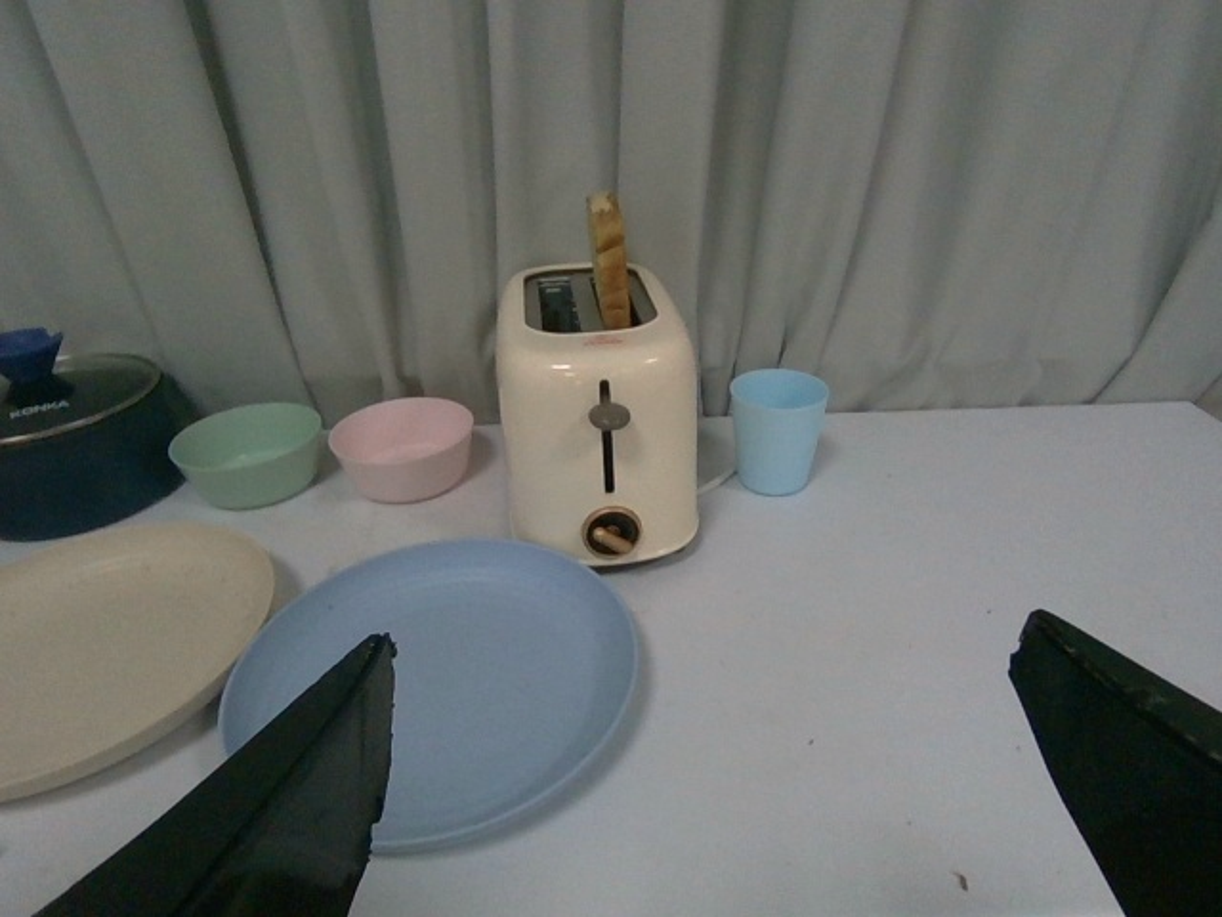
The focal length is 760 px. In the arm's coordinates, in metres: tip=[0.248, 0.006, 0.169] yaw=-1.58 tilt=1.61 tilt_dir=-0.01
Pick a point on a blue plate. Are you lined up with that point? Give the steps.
Blue plate: pixel (436, 684)
Spot straight below the gripper: below the image
Error right in the image ≈ -0.119 m
Error up in the image ≈ 0.254 m
Image right, in the arm's axes = (cos(yaw), sin(yaw)) = (cos(-1.58), sin(-1.58)) = (-0.009, -1.000)
Image up, in the arm's axes = (-sin(yaw), cos(yaw)) = (1.000, -0.009)
Move = error right × image right + error up × image up = -0.119 × (-0.009, -1.000) + 0.254 × (1.000, -0.009) = (0.255, 0.117) m
New position = tip + move = (0.248, 0.006) + (0.255, 0.117) = (0.503, 0.123) m
Length of the move = √(0.255² + 0.117²) = 0.281 m
Lined up (within 0.02 m)? 0.281 ≥ 0.02, so no
